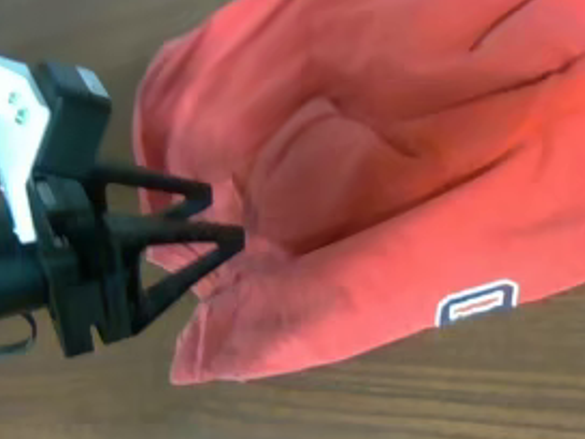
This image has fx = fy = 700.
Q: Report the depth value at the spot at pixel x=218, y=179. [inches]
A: It's 19.2 in away.
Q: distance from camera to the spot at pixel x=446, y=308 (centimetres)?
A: 36.5 cm, roughly.
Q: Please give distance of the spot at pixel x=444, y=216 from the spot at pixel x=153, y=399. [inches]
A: About 9.4 in.
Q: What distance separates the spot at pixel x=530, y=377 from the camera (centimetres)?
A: The spot at pixel x=530, y=377 sits about 33.2 cm away.
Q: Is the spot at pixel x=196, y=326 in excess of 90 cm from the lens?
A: no
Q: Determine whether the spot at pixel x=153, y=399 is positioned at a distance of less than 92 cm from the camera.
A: yes
